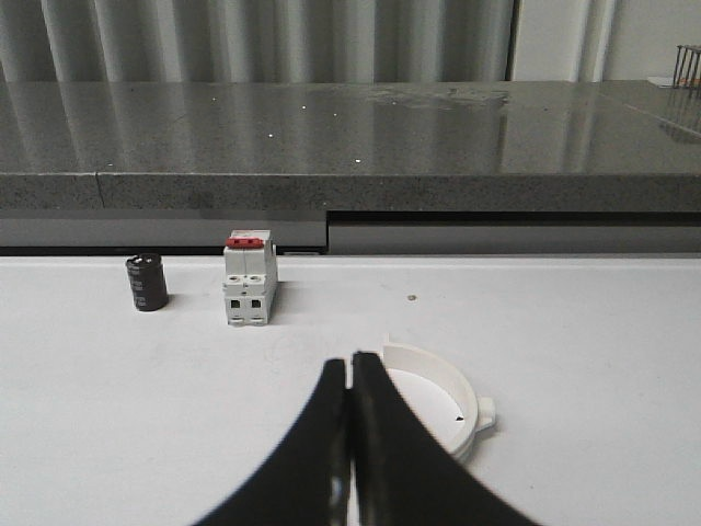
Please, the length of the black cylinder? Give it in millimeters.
53 millimetres or so.
